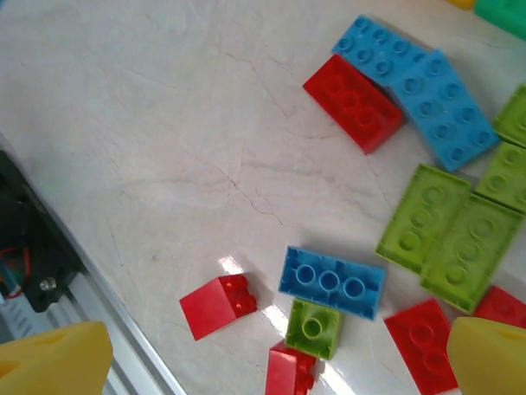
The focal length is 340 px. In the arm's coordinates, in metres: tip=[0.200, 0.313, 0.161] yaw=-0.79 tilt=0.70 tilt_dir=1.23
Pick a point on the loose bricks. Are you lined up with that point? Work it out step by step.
Loose bricks: at (333, 281)
Going straight down, the gripper lands at: (349, 296)
Error right in the picture ≈ -0.010 m
Error up in the picture ≈ 0.008 m
Picture right, in the arm's axes = (cos(yaw), sin(yaw)) = (cos(-0.79), sin(-0.79)) = (0.704, -0.710)
Picture up, in the arm's axes = (-sin(yaw), cos(yaw)) = (0.710, 0.704)
Move = error right × picture right + error up × picture up = -0.010 × (0.704, -0.710) + 0.008 × (0.710, 0.704) = (-0.001, 0.013) m
Target = tip + move = (0.200, 0.313) + (-0.001, 0.013) = (0.199, 0.326) m
Distance to move = √((-0.001)² + 0.013²) = 0.013 m
Lined up (within 0.02 m)? 0.013 < 0.02, so yes
